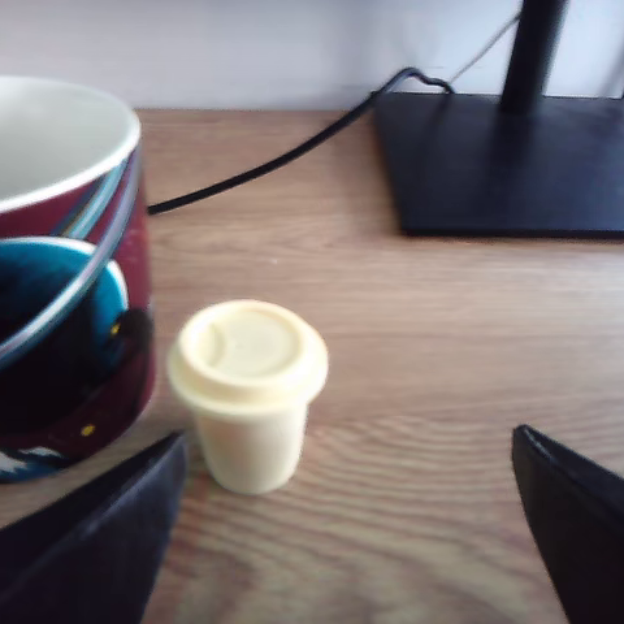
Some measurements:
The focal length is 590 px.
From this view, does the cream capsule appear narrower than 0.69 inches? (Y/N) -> N
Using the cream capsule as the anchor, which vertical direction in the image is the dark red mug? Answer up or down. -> Up
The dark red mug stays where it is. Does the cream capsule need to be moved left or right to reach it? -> Left
